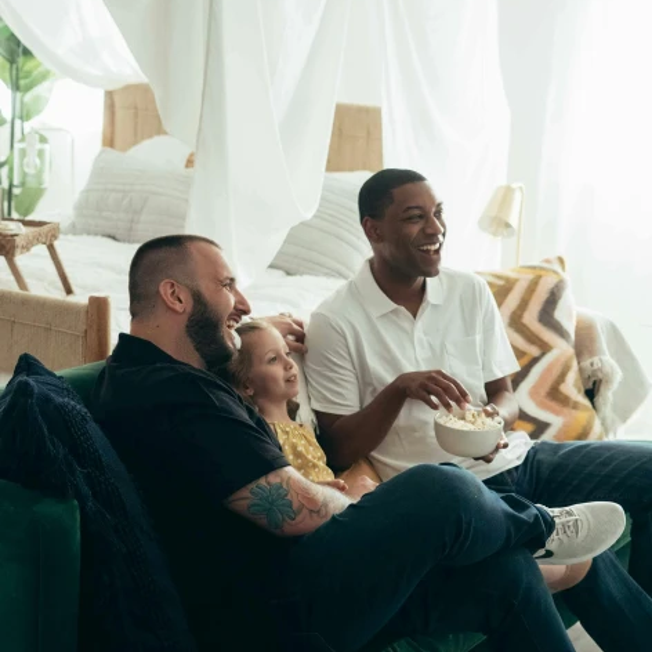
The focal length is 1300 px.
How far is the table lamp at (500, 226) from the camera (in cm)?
428.9
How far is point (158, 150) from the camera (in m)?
5.309
